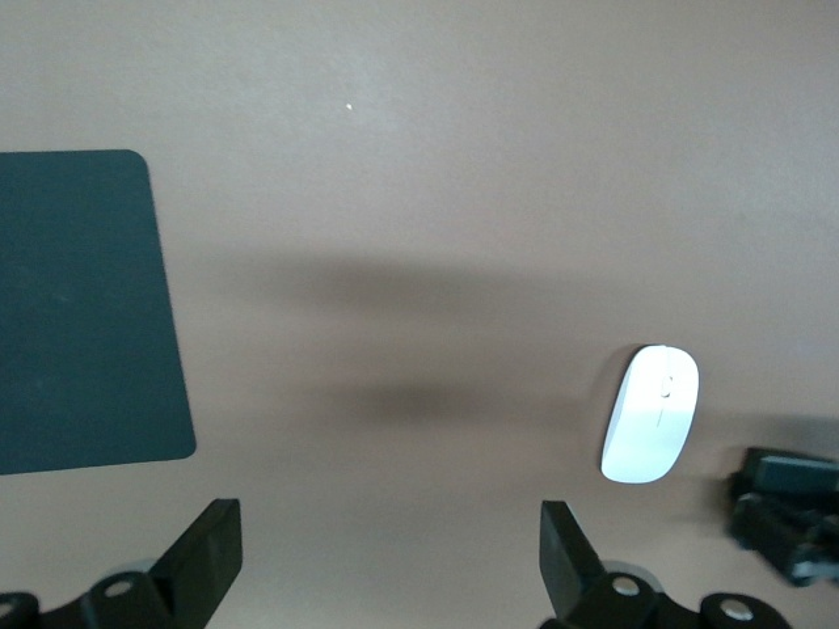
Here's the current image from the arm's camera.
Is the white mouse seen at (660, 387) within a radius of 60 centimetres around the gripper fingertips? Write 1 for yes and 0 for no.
1
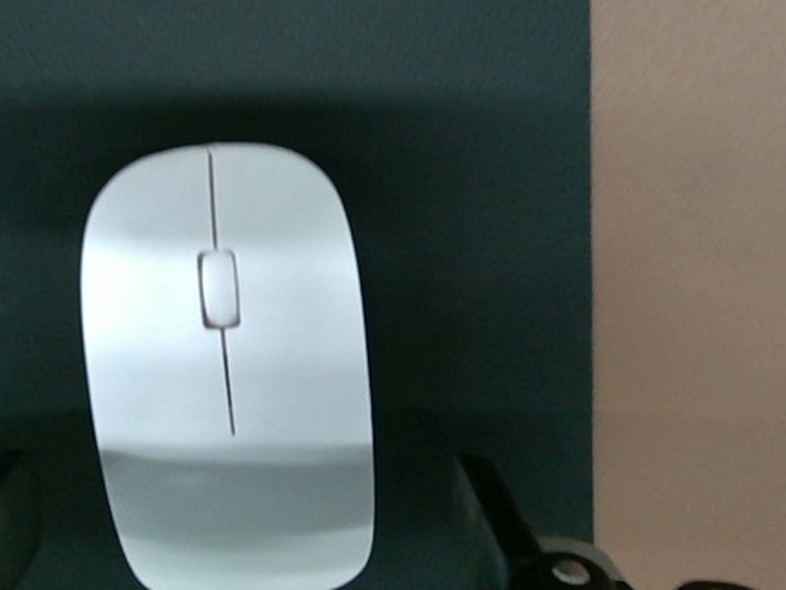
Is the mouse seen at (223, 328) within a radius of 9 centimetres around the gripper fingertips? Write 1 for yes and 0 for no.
1
